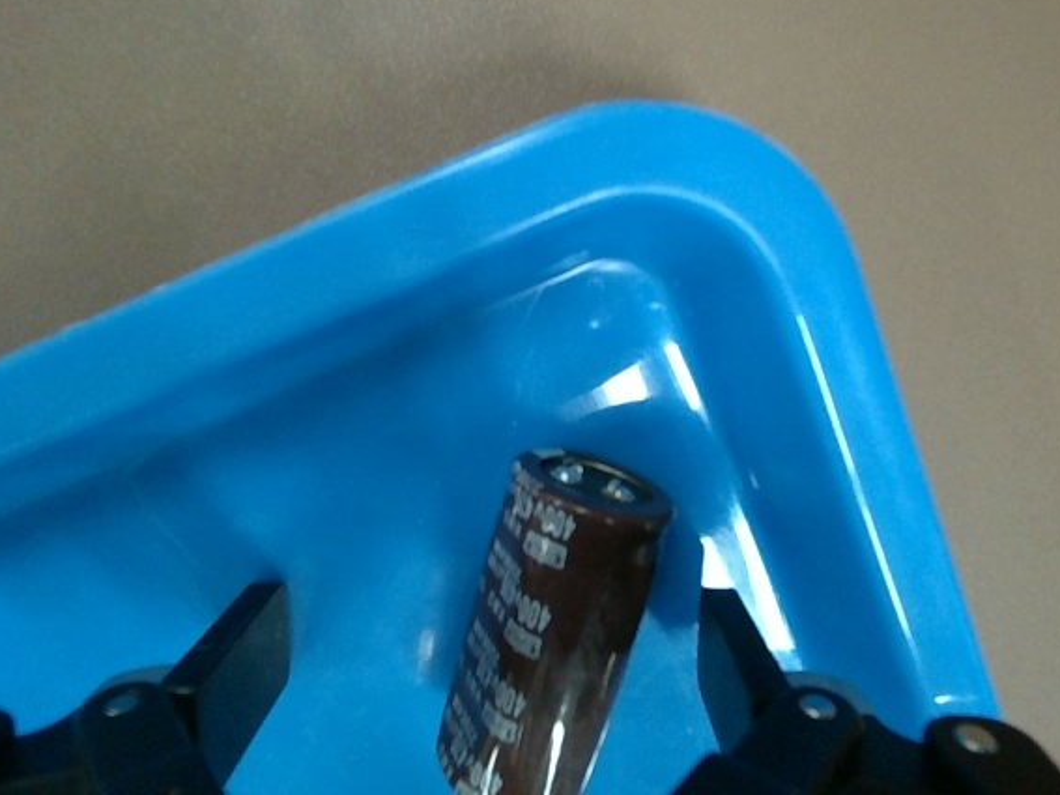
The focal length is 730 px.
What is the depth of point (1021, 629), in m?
0.159
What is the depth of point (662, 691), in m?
0.155
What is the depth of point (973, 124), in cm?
13.7
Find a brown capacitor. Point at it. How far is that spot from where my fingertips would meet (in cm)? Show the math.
Where the fingertips would meet: at (493, 628), depth: about 16.4 cm
Brown capacitor: at (558, 627), depth: about 11.9 cm
Ahead = object depth - fingertip depth = 11.9 - 16.4 = -4.5 cm
Right of the fingertips: about 1.3 cm
Down from the fingertips: about -1.7 cm
Distance = sqrt(ahead^2 + right^2 + down^2) = sqrt((-4.5)^2 + 1.3^2 + (-1.7)^2) = 5.0 cm
